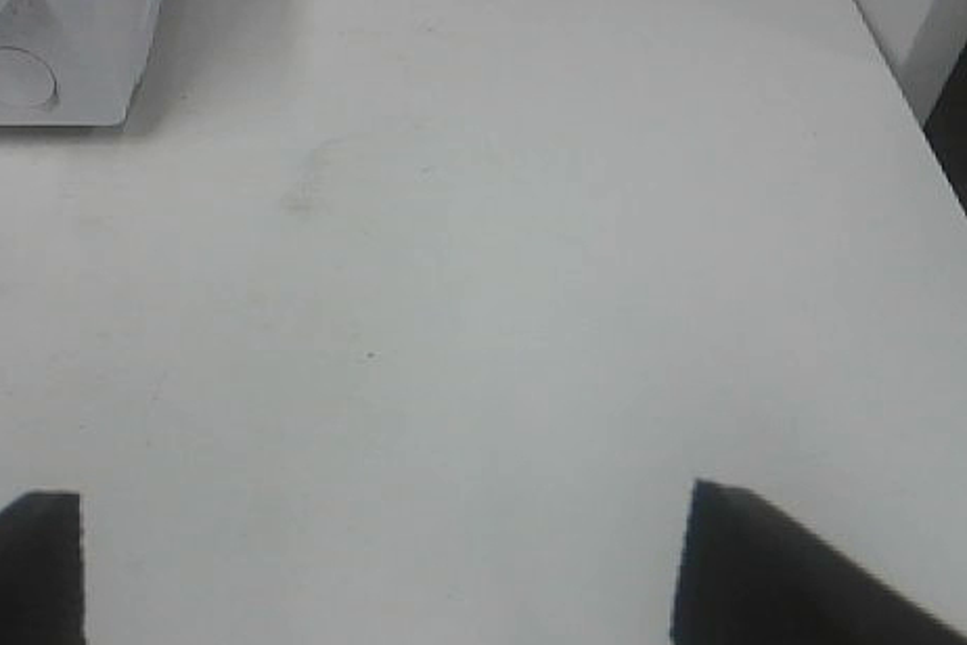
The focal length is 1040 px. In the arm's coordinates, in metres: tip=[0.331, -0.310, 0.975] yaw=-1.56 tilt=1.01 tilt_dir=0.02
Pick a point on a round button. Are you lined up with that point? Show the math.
Round button: at (15, 76)
Going straight down, the gripper lands: below the image
Gap right in the image ≈ -0.164 m
Gap up in the image ≈ 0.331 m
Image right, in the arm's axes = (cos(yaw), sin(yaw)) = (cos(-1.56), sin(-1.56)) = (0.011, -1.000)
Image up, in the arm's axes = (-sin(yaw), cos(yaw)) = (1.000, 0.011)
Move = gap right × image right + gap up × image up = -0.164 × (0.011, -1.000) + 0.331 × (1.000, 0.011) = (0.329, 0.168) m
Target = tip + move = (0.331, -0.310) + (0.329, 0.168) = (0.660, -0.142) m
Length of the move = √(0.329² + 0.168²) = 0.369 m
Lined up (within 0.02 m)? 0.369 ≥ 0.02, so no
